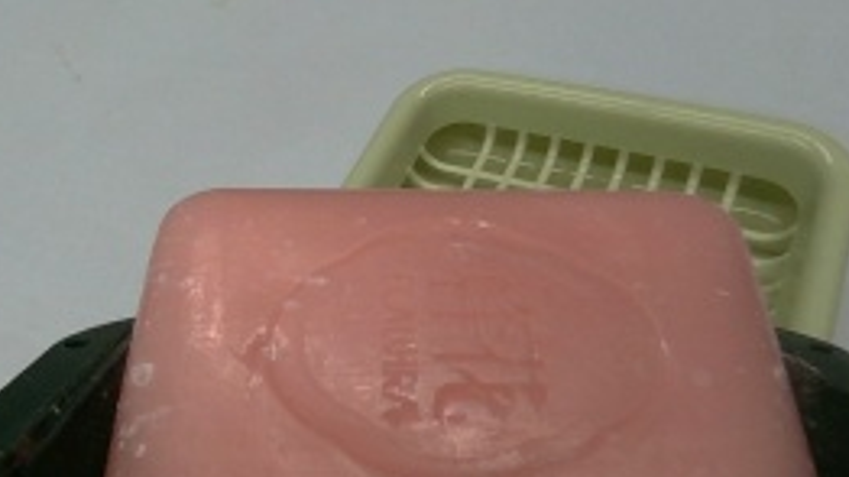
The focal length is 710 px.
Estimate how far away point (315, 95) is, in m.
0.266
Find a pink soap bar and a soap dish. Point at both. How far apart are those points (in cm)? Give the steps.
Pink soap bar: at (458, 420), depth ≈ 7.2 cm
Soap dish: at (481, 131), depth ≈ 21.5 cm
Offset in the image plane ≈ 7.4 cm
Depth offset = 21.5 - 7.2 = 14.3 cm
Straight-line distance = √(offset in the image plane² + depth offset²) = √(7.4² + 14.3²) = 16.1 cm
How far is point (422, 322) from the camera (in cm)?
7.8
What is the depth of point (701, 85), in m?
0.233
